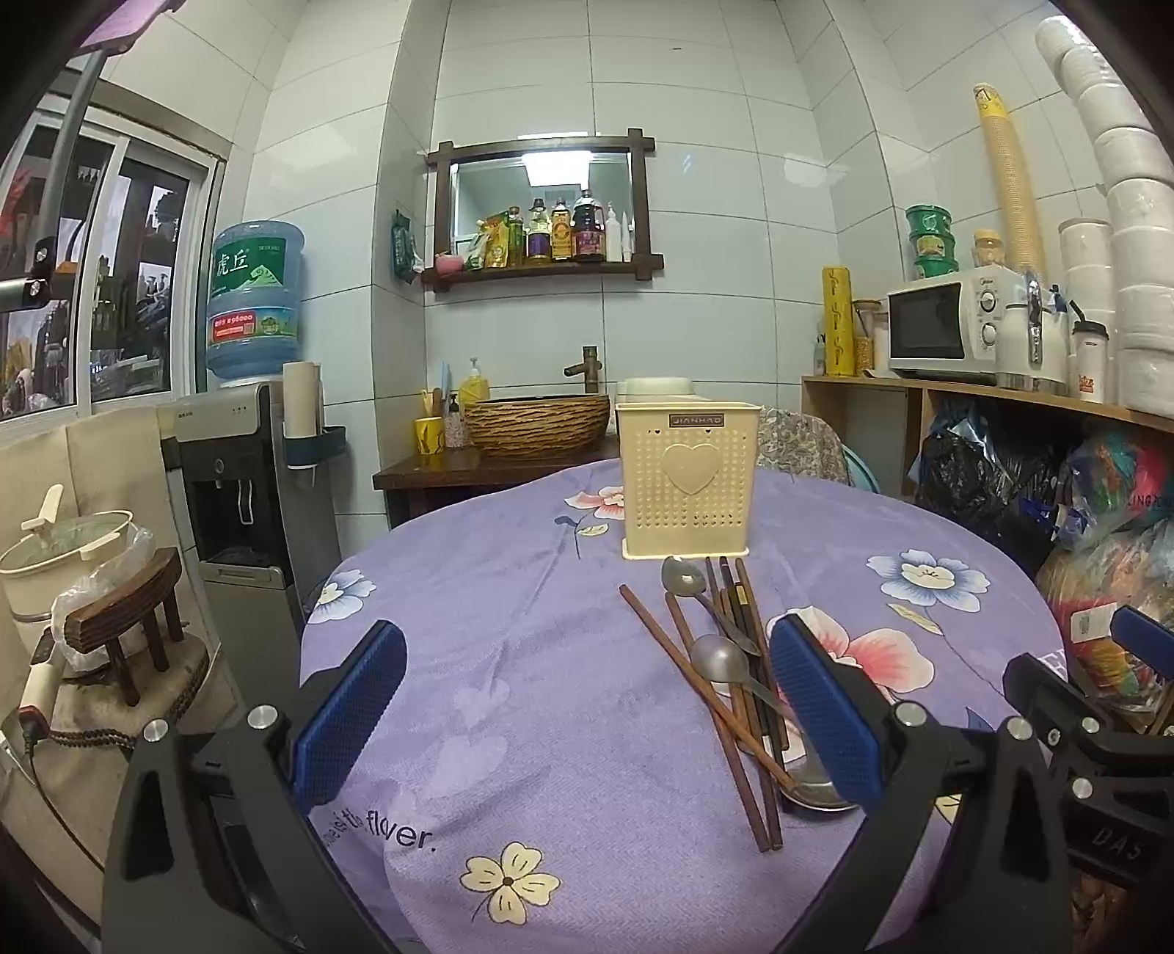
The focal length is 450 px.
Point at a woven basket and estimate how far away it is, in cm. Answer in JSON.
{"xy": [515, 425], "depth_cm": 102.8}
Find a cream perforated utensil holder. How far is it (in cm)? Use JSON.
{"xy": [687, 455], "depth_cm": 42.2}
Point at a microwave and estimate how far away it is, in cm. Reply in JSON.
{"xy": [943, 323], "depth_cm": 77.3}
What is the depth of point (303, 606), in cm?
88.9
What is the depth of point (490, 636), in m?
0.32
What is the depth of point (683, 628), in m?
0.32
